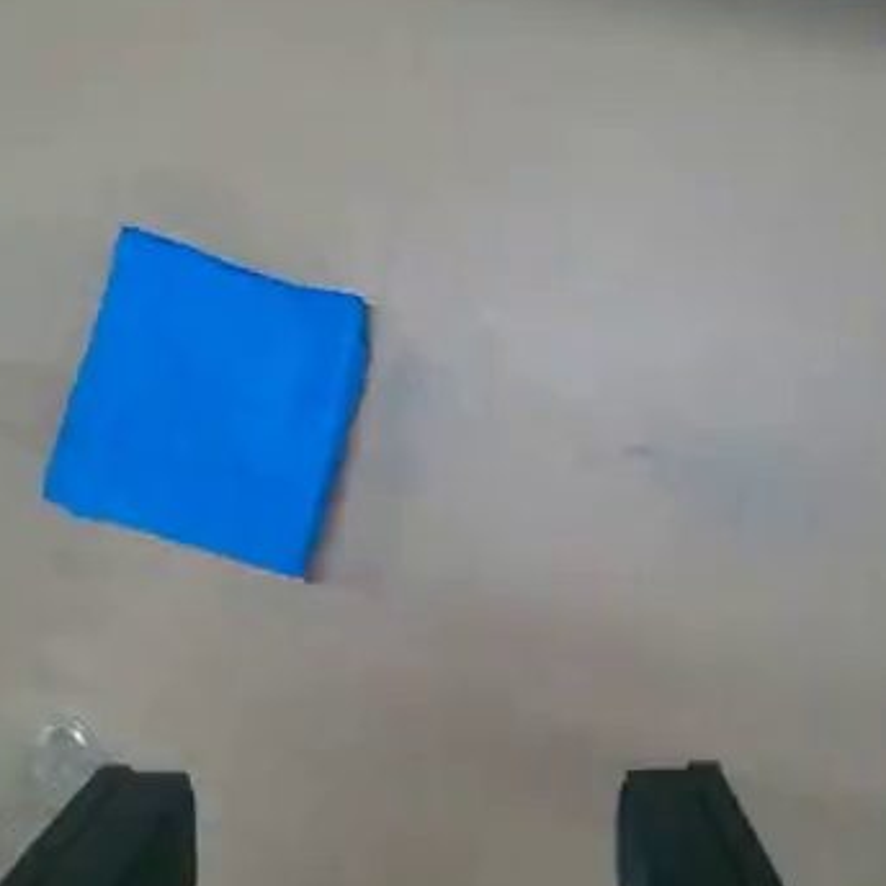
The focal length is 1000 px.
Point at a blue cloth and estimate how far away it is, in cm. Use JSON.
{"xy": [215, 397], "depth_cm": 64.8}
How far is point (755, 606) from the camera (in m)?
0.630
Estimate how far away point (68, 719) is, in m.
0.686
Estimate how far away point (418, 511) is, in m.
0.654
